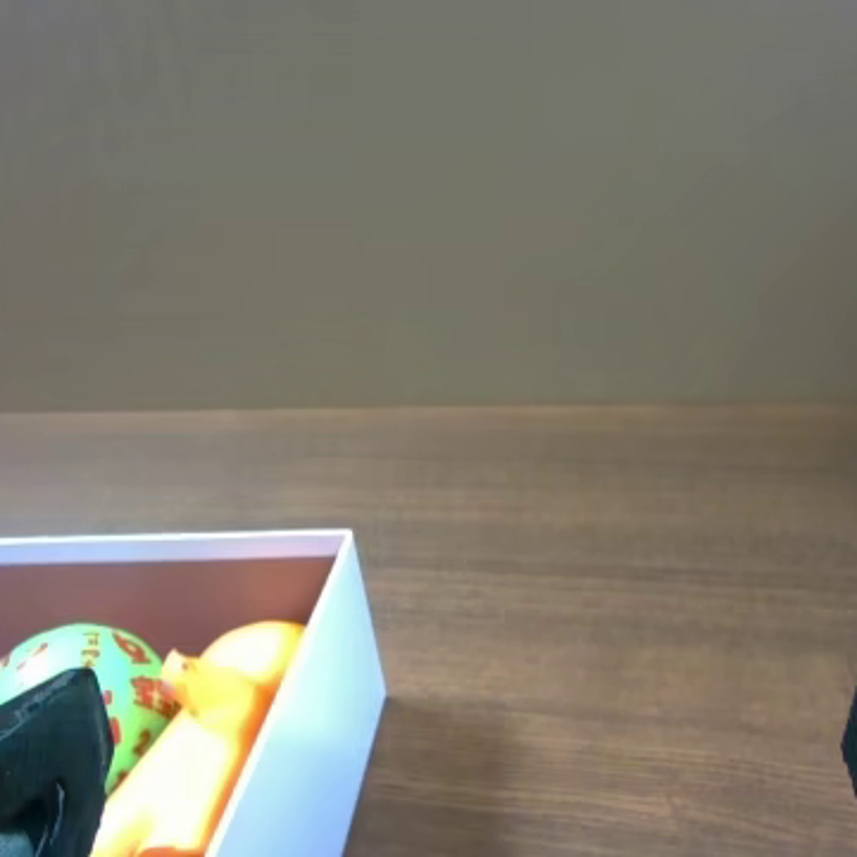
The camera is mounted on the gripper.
the green ball seen at [101, 646] offset from gripper (L/R): 5.6 in left
the green ball seen at [101, 646] forward offset from fingertips along the approach axis: 5.6 in
